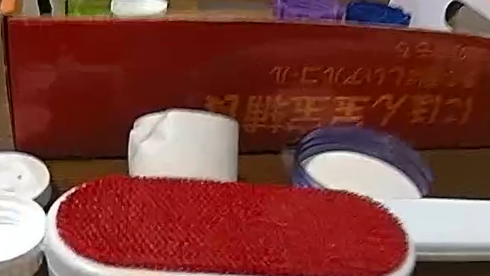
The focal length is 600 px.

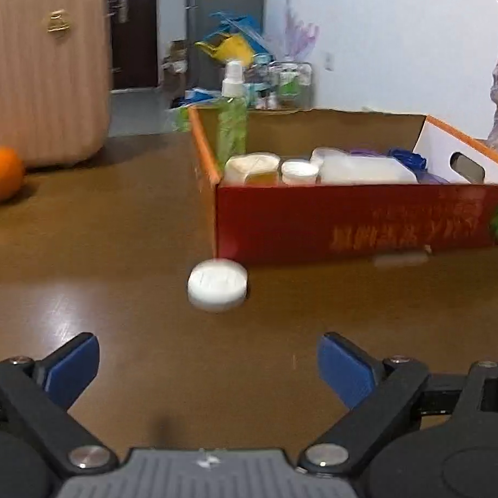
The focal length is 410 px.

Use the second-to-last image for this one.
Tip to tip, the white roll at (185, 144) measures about 1.7 in.
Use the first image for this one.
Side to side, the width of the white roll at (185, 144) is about 1.0 in.
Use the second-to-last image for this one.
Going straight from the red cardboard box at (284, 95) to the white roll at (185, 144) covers 2.9 in.
